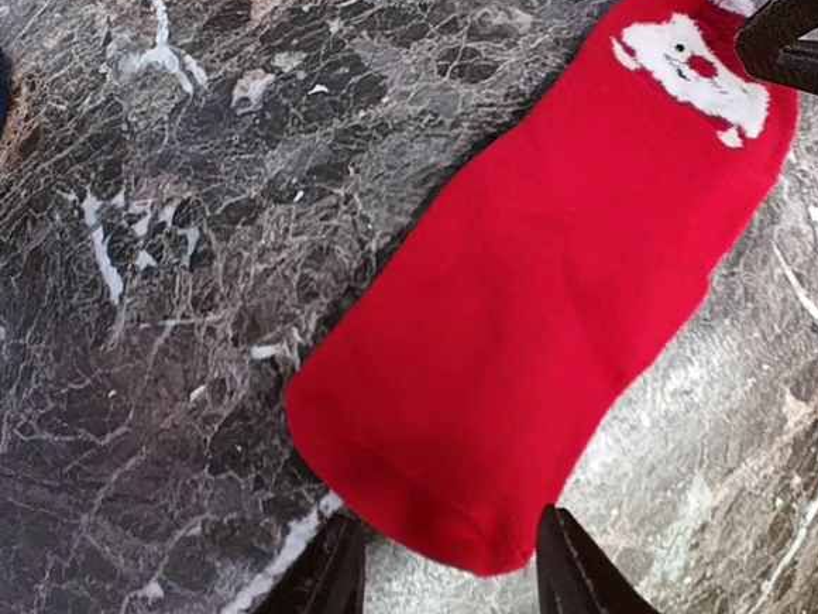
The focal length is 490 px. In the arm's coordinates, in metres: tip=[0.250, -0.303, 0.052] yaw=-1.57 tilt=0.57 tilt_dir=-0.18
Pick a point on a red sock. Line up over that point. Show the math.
Red sock: at (449, 408)
Where the gripper would land: (435, 489)
Error right in the picture ≈ 0.004 m
Error up in the picture ≈ 0.022 m
Picture right, in the arm's axes = (cos(yaw), sin(yaw)) = (cos(-1.57), sin(-1.57)) = (0.001, -1.000)
Picture up, in the arm's axes = (-sin(yaw), cos(yaw)) = (1.000, 0.001)
Move = error right × picture right + error up × picture up = 0.004 × (0.001, -1.000) + 0.022 × (1.000, 0.001) = (0.022, -0.004) m
Goal = tip + move = (0.250, -0.303) + (0.022, -0.004) = (0.272, -0.307) m
Distance to move = √(0.022² + (-0.004)²) = 0.022 m
Lined up before moving (within 0.02 m)? 0.022 ≥ 0.02, so no
